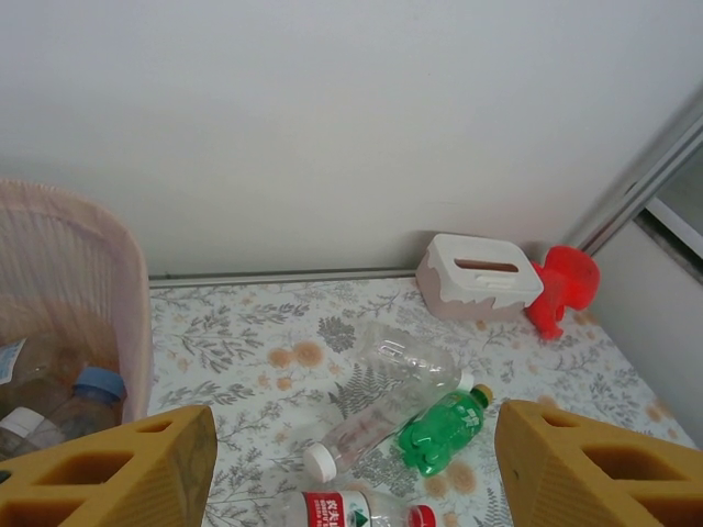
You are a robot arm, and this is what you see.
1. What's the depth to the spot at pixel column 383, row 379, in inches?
That's 24.0 inches.
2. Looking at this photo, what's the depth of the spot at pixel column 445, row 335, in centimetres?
Roughly 70.5 centimetres.
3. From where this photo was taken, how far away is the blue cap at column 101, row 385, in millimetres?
Estimated at 297 millimetres.
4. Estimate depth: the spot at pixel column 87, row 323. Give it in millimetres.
334 millimetres, roughly.
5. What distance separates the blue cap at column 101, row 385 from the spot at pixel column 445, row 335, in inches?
approx 20.7 inches
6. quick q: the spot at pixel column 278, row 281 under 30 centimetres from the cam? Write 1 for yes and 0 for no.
0
